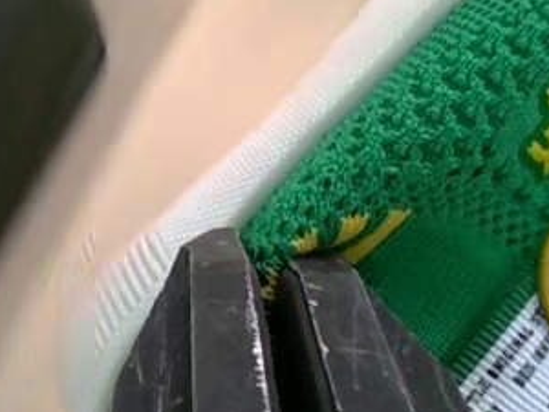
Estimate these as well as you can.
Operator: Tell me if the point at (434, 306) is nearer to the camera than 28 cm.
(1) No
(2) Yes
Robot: 2
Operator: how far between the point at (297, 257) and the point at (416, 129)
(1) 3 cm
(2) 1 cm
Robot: 1
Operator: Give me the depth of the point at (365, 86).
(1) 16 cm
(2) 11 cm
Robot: 2
